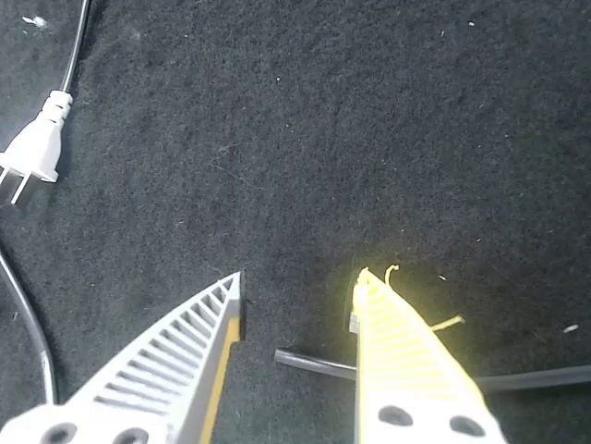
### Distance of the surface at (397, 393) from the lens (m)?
0.082 m

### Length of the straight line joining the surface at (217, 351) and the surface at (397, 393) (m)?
0.038 m

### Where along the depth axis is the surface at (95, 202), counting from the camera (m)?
0.172 m

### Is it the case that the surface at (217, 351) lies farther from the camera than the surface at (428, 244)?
no

